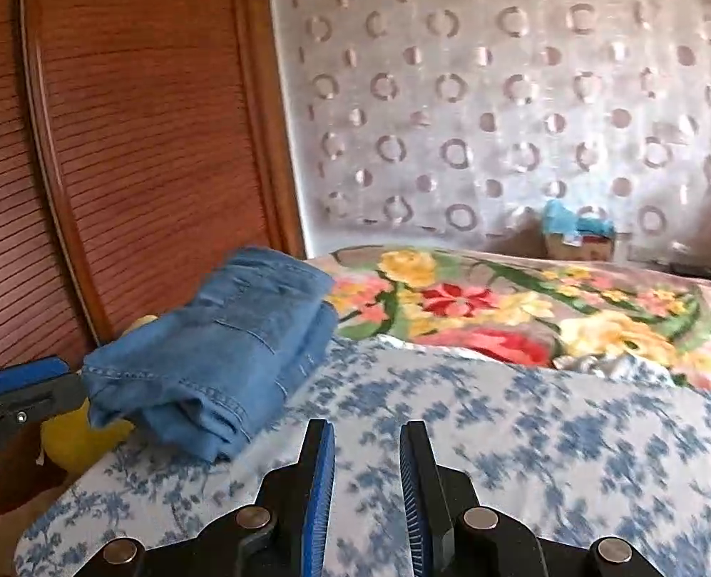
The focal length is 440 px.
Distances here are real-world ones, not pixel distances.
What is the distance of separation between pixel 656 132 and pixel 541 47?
2.122 ft

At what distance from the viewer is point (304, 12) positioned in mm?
2174

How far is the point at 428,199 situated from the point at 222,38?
4.686ft

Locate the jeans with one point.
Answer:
(228, 353)

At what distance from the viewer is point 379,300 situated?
3.987ft

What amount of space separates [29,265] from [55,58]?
0.427 m

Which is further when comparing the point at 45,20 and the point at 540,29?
the point at 540,29

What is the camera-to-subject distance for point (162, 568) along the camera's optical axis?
6.7 cm

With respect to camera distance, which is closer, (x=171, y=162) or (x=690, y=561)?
(x=690, y=561)

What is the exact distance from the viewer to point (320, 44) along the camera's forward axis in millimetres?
2205

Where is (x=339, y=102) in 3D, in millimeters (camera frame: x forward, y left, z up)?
(2298, 87, 1004)

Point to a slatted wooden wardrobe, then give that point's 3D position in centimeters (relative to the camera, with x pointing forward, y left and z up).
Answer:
(13, 124), at (65.0, 64.6, 33.7)

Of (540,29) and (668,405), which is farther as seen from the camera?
(540,29)

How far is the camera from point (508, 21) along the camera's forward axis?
177.1 centimetres

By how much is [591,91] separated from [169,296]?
1910 mm

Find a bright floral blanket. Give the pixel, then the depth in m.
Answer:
[549, 310], 1.120 m

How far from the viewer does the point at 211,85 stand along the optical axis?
1.124m

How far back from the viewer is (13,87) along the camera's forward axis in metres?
0.630

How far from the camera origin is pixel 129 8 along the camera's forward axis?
2.718 feet

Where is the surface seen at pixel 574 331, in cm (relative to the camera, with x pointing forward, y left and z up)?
(102.0, -53.7, -9.5)
